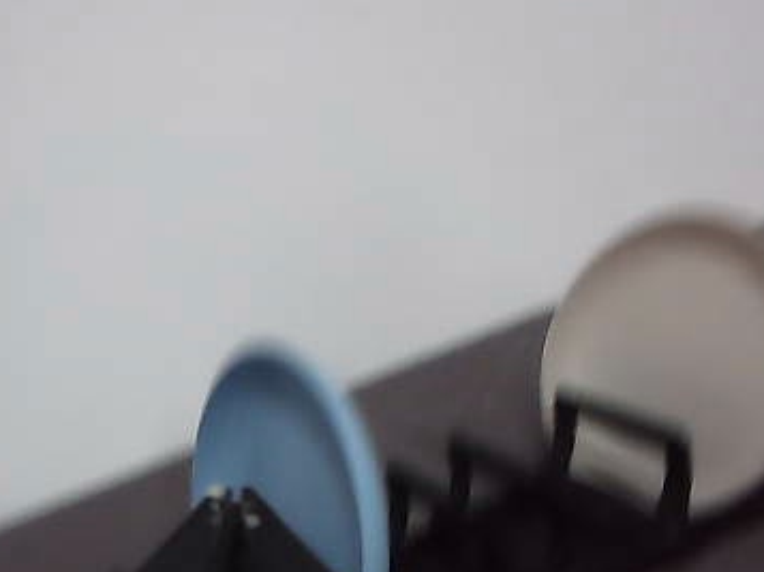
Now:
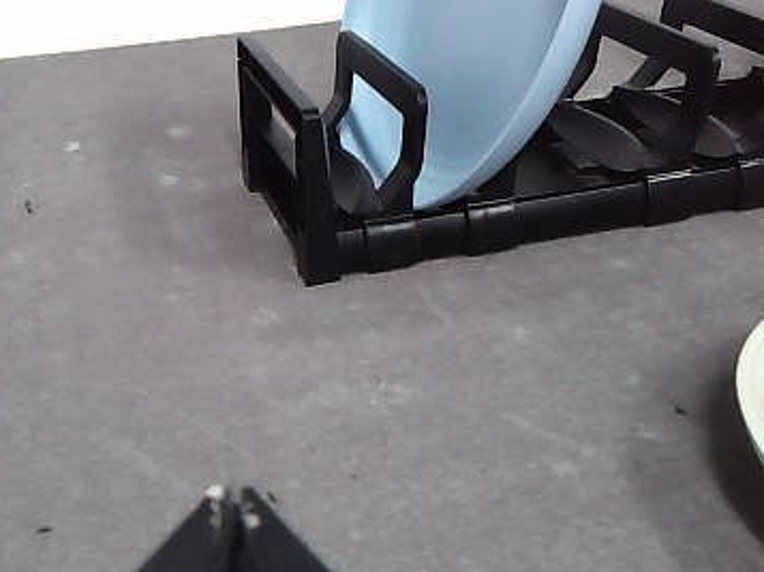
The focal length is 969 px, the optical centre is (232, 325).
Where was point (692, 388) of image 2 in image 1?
out of view
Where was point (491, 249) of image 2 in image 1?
out of view
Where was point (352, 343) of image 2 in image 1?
out of view
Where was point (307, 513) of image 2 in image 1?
out of view
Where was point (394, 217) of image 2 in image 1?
out of view
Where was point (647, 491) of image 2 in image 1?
out of view
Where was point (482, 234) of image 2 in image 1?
out of view
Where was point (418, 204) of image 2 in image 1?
out of view
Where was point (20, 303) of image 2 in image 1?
out of view
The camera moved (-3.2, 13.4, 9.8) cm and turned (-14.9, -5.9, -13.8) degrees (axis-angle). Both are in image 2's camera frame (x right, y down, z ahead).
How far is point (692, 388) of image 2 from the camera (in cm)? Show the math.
Same point in image 1: out of view, so can't triangulate
Depth ≈ 35.2 cm
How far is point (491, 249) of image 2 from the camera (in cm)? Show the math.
Same point in image 1: out of view, so can't triangulate
Depth ≈ 44.5 cm
